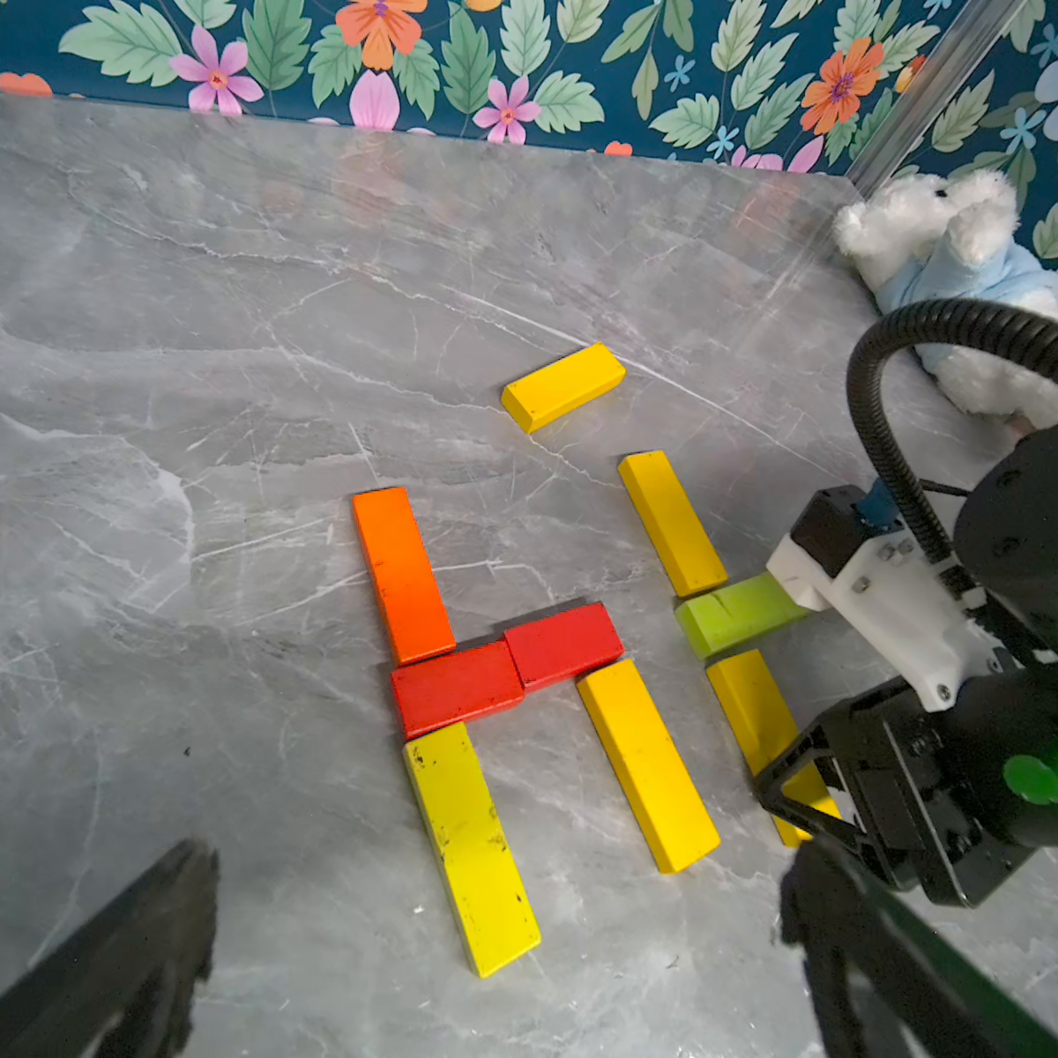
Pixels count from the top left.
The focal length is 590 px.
Edge to edge, the yellow block at [472, 849] spans 1.1 inches.
The straight-line distance between the amber block at [647, 764] and the orange block at [402, 572] is 5.9 inches.
Of the amber block at [647, 764] and the yellow block at [472, 849], the shallower in depth is the yellow block.
